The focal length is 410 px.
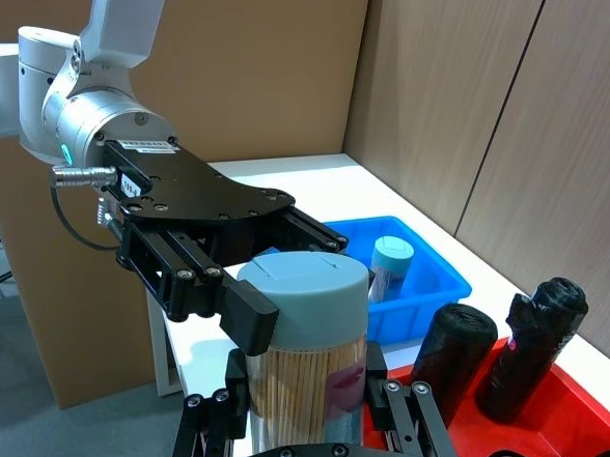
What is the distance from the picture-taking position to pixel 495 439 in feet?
1.304

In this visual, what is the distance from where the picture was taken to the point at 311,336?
0.410 feet

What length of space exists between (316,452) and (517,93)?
0.610 meters

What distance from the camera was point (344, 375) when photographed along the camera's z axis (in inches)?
5.29

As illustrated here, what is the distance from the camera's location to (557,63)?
0.528m

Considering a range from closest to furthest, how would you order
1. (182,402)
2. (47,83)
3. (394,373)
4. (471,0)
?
(47,83), (394,373), (471,0), (182,402)

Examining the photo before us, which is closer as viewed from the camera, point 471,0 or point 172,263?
point 172,263

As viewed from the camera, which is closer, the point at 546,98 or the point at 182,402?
the point at 546,98

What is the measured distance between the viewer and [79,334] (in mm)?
903

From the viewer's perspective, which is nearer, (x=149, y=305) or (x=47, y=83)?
(x=47, y=83)

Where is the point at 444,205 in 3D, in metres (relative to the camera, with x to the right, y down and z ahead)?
(0.248, -0.040, 0.733)

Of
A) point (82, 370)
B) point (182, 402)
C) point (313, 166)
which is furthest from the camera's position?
point (182, 402)

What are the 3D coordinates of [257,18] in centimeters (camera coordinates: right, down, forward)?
(-8.6, -38.1, 73.6)

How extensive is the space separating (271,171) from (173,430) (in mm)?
688

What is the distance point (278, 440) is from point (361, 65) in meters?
0.856

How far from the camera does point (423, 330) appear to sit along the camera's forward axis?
1.624 ft

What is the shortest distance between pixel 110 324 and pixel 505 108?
90.4 centimetres

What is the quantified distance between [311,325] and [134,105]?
0.182 meters

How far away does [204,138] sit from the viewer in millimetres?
816

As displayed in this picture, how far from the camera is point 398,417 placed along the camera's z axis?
0.429ft

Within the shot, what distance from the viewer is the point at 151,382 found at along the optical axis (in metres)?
1.095

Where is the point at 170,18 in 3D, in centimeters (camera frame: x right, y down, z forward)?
(-22.4, -35.1, 67.3)

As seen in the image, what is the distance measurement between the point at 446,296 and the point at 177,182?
0.369 m
